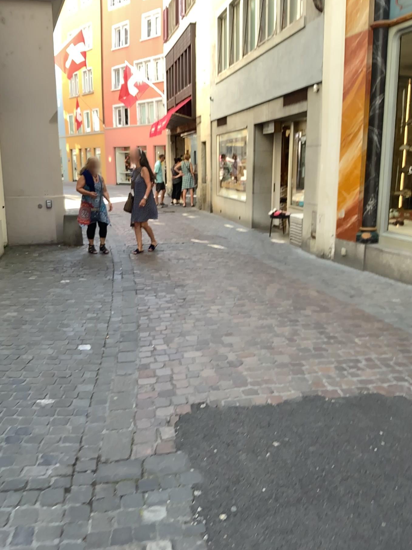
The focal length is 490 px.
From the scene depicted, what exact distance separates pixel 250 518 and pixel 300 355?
1719 millimetres

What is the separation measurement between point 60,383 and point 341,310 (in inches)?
107

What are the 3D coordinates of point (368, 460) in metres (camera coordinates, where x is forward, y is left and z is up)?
(2.27, -0.75, -0.86)

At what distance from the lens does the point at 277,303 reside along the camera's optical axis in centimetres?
488

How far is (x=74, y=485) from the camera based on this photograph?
2.16 metres

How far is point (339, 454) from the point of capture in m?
2.33

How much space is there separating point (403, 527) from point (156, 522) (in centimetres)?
95

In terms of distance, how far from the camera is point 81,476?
2217 mm

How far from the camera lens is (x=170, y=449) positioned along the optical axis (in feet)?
7.91

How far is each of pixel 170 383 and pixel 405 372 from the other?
156cm

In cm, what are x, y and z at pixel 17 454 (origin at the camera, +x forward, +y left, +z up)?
(237, 90, -86)

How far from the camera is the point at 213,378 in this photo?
3172mm

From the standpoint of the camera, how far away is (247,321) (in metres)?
4.32

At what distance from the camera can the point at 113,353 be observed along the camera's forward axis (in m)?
3.64

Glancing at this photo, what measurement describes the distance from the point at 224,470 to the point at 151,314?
2.44m

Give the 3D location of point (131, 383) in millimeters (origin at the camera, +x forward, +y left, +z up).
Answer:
(3137, 475, -692)

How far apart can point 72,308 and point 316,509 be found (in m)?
3.32

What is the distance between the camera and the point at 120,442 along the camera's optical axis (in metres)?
2.48
